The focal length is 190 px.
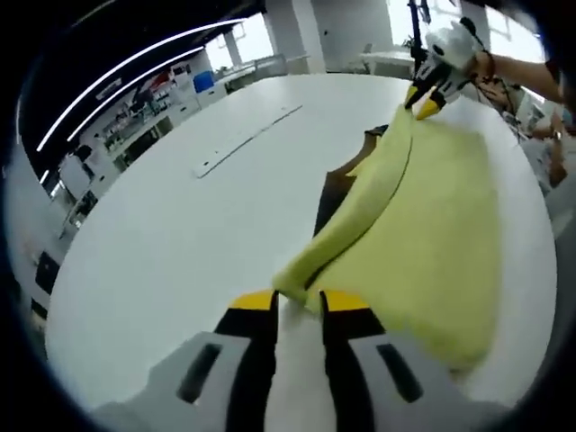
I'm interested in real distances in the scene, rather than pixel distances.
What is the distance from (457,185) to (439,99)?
0.569 ft

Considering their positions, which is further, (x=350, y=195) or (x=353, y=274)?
(x=350, y=195)

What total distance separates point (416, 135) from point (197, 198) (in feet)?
1.133

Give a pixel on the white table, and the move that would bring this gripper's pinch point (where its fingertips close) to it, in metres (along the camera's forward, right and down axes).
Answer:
[180, 235], offset (0.085, -0.146, -0.022)

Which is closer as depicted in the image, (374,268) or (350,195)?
(374,268)

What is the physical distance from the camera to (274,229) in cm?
18.6

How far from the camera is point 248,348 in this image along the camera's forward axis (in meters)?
0.058

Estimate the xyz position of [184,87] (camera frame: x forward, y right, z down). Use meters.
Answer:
(1.558, -1.290, -1.439)

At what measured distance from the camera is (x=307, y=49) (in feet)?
9.315

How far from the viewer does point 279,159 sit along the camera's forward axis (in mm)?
266

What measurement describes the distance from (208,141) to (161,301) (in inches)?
14.36

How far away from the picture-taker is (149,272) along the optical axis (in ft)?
0.591

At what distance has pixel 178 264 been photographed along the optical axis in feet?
0.590

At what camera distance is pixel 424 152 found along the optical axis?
207 mm

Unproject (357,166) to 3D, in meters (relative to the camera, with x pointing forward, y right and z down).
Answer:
(0.212, 0.072, -0.055)

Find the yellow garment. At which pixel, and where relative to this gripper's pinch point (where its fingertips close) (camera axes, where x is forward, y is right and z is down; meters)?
[432,243], offset (0.005, 0.117, -0.024)

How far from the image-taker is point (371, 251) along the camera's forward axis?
140mm

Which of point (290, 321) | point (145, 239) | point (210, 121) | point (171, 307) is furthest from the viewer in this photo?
point (210, 121)

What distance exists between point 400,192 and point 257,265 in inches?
6.12

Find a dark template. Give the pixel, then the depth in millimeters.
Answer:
(335, 191), 194 millimeters
